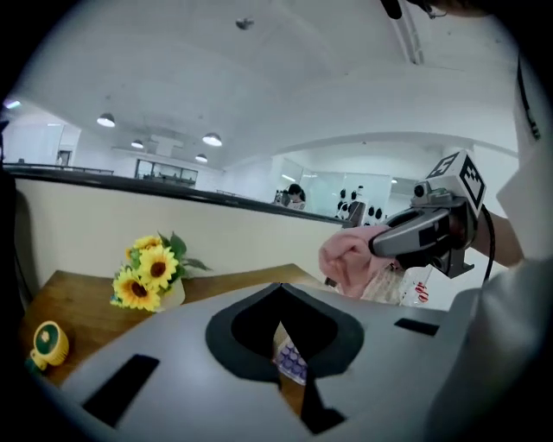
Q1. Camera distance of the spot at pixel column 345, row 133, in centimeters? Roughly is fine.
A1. 151 cm

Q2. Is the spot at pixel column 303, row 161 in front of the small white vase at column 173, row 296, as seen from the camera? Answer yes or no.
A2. No

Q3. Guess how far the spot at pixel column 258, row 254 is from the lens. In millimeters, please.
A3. 547 mm

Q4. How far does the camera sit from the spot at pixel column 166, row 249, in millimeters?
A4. 245 mm

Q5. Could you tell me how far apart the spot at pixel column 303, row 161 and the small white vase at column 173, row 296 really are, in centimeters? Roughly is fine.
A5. 432 cm

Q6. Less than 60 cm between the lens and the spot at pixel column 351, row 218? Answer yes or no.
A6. No

